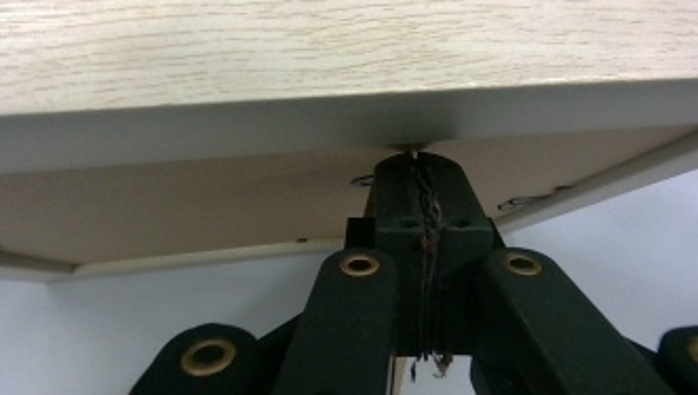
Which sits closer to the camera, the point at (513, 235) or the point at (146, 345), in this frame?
the point at (146, 345)
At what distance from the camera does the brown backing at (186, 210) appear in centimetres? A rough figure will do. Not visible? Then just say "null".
17 centimeters
